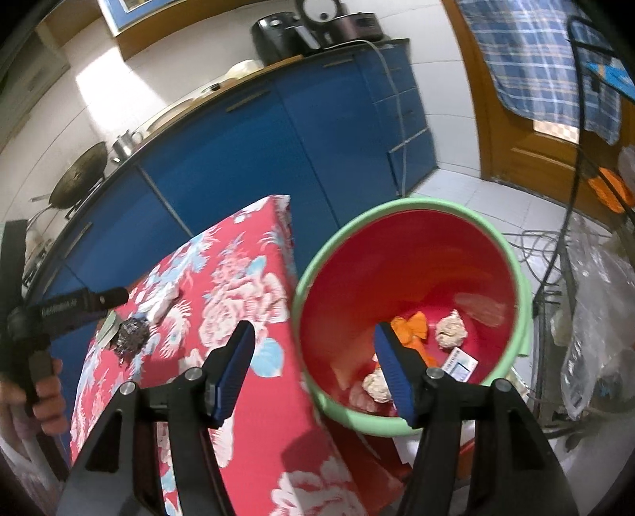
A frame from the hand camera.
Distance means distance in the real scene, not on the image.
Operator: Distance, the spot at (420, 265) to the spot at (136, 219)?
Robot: ~70.5cm
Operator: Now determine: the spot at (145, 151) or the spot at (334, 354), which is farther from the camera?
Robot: The spot at (145, 151)
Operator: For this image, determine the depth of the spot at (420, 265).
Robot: ~33.2cm
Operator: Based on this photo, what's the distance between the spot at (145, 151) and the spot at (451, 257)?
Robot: ~73.0cm
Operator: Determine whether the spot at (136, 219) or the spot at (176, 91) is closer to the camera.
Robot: The spot at (136, 219)
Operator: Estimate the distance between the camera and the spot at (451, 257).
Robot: ~28.4cm
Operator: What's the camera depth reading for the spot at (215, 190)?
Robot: ~65.7cm
